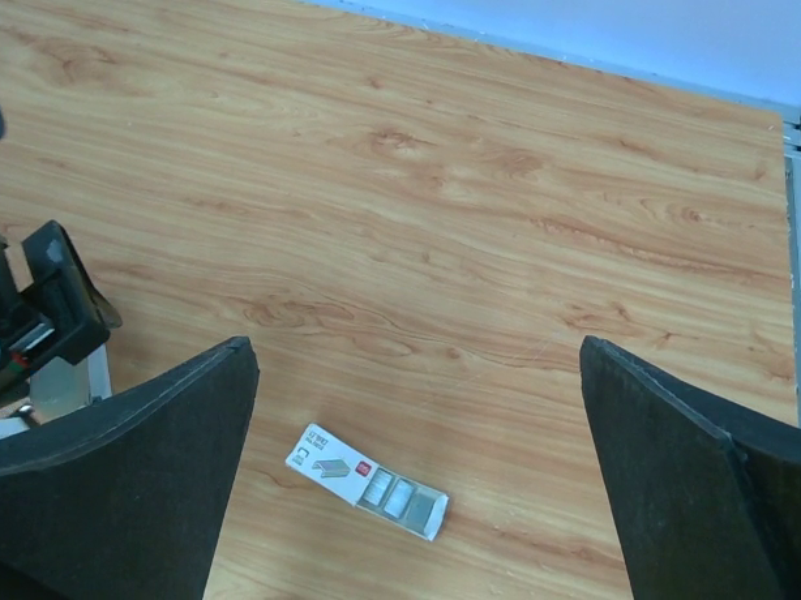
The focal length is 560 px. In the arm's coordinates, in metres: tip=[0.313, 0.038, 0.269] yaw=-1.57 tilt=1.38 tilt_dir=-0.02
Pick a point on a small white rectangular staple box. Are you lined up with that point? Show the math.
Small white rectangular staple box: pixel (382, 492)
Where the gripper would land, going straight down: (384, 489)
Error right in the picture ≈ -0.001 m
Error up in the picture ≈ -0.002 m
Picture right, in the arm's axes = (cos(yaw), sin(yaw)) = (cos(-1.57), sin(-1.57)) = (0.001, -1.000)
Picture up, in the arm's axes = (-sin(yaw), cos(yaw)) = (1.000, 0.001)
Move = error right × picture right + error up × picture up = -0.001 × (0.001, -1.000) + (-0.002) × (1.000, 0.001) = (-0.002, 0.001) m
Target = tip + move = (0.313, 0.038) + (-0.002, 0.001) = (0.311, 0.039) m
Distance to move = √((-0.002)² + 0.001²) = 0.002 m
Lined up (within 0.02 m)? 0.002 < 0.02, so yes
